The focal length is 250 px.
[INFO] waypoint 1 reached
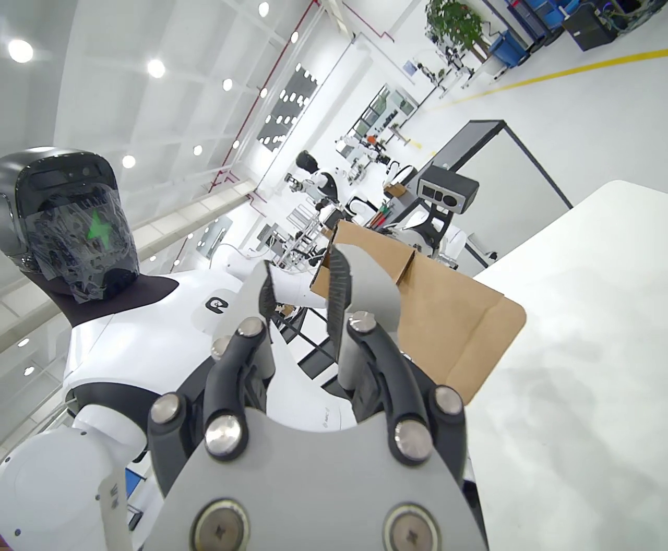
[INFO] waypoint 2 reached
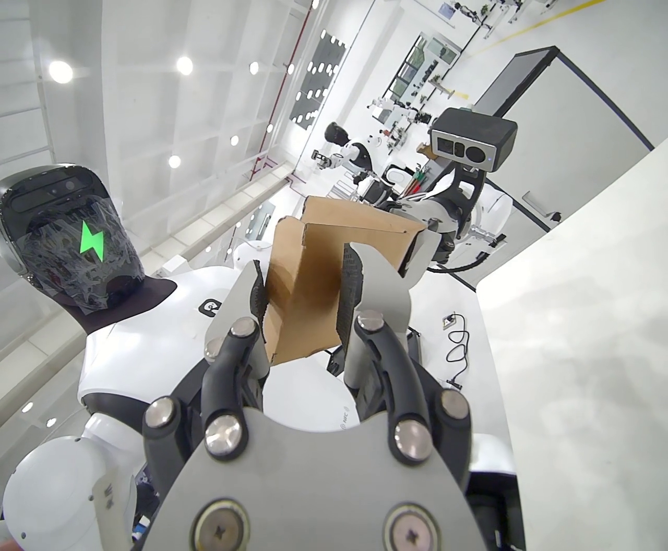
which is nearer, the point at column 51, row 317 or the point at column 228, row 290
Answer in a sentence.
Between the point at column 228, row 290 and the point at column 51, row 317, the nearer to the camera turns out to be the point at column 228, row 290.
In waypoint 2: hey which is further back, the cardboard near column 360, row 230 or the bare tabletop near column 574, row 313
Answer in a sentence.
Looking at the cardboard near column 360, row 230 and the bare tabletop near column 574, row 313, the one further back is the bare tabletop.
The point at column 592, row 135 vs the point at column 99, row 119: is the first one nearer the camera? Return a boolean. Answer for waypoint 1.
true
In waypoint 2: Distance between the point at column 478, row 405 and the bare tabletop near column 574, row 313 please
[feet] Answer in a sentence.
The distance of the point at column 478, row 405 from the bare tabletop near column 574, row 313 is about 3.9 feet.
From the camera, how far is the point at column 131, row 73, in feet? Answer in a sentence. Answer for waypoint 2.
By my estimate, the point at column 131, row 73 is 10.8 feet from the camera.
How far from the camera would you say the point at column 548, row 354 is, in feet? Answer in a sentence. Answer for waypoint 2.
The point at column 548, row 354 appears at a camera distance of 1.4 feet.
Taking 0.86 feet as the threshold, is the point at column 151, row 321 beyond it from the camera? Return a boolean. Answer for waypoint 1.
true
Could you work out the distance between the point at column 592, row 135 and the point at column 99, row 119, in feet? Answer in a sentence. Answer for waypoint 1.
The distance separating the point at column 592, row 135 and the point at column 99, row 119 is roughly 18.7 feet.
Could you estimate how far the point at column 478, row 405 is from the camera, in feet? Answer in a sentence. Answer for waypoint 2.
From where the picture was taken, the point at column 478, row 405 is about 4.3 feet away.
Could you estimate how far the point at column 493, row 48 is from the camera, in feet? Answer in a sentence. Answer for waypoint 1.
The z-distance from the camera to the point at column 493, row 48 is 11.8 feet.
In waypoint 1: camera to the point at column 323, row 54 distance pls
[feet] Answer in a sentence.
The point at column 323, row 54 is at a depth of 20.0 feet.
